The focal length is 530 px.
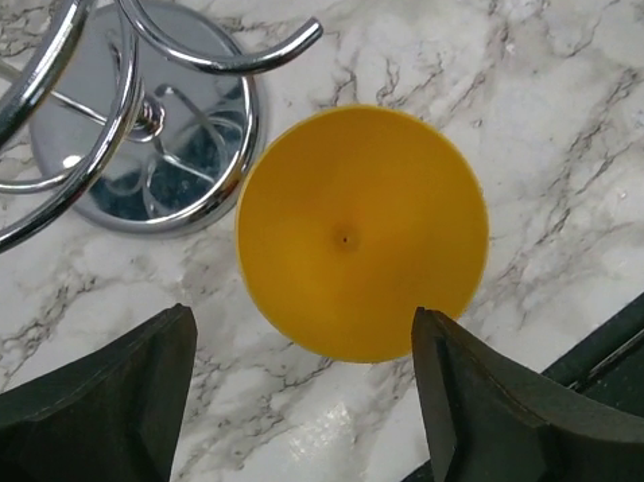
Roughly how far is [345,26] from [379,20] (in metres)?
0.02

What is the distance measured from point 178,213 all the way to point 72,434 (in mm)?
250

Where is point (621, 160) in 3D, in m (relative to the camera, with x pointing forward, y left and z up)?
(0.333, -0.190, 0.051)

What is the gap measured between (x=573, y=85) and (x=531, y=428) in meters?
0.32

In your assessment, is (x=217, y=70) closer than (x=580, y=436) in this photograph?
No

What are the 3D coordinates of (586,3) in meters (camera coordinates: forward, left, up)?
(0.334, -0.168, 0.151)

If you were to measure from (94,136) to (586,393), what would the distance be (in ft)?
1.17

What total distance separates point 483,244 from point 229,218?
0.662ft

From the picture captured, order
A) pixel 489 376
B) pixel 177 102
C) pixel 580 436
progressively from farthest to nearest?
pixel 177 102 → pixel 489 376 → pixel 580 436

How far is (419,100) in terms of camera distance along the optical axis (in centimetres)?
33.6

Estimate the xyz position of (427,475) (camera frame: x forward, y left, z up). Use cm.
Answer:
(33.5, -6.8, -15.2)

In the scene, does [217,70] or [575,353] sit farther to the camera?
[575,353]

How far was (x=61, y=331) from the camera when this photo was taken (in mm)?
341

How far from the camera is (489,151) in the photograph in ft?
1.10

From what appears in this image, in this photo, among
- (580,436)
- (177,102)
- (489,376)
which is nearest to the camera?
(580,436)

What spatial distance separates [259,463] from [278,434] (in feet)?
0.08

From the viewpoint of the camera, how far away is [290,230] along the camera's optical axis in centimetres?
19.0

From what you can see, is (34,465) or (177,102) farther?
(177,102)

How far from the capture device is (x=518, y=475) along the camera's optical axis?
71 millimetres

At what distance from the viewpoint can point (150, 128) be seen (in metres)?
0.32

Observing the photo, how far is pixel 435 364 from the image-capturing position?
123 mm

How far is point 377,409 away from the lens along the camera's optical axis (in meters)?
0.34

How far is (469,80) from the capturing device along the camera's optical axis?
1.100 ft
